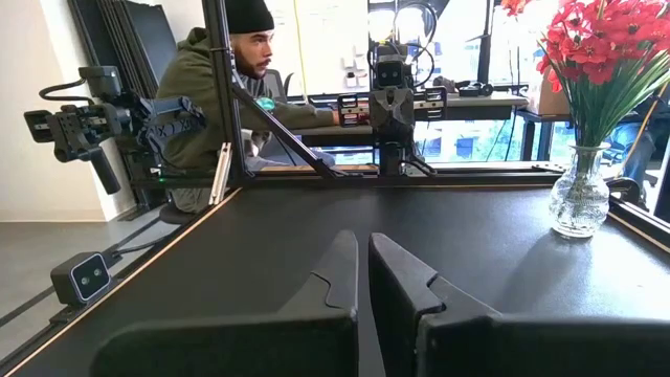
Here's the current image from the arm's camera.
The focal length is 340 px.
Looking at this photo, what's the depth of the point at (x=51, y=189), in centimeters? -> The camera is 257.9 cm from the point at (x=51, y=189).
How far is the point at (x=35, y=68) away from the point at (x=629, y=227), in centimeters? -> Looks like 318.7 cm.
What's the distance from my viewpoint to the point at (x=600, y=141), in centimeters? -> The camera is 45.5 cm from the point at (x=600, y=141).
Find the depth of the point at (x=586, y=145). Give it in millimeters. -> It's 463 mm away.
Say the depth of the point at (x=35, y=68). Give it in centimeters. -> Looks like 227.8 cm.
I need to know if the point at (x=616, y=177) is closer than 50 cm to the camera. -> No
